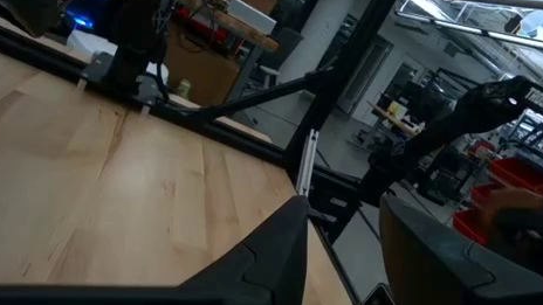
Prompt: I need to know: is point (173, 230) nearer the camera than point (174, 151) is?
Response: Yes

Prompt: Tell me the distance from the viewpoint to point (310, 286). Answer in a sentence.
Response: It's about 18.8 inches away.

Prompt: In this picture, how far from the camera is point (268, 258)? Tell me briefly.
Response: Somewhere near 2.7 inches.

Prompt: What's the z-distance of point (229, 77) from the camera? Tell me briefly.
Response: Roughly 101.4 inches from the viewpoint.

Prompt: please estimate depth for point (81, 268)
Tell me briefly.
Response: 13.5 inches or so.

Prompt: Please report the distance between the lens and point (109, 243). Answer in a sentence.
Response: It's roughly 15.2 inches from the lens.

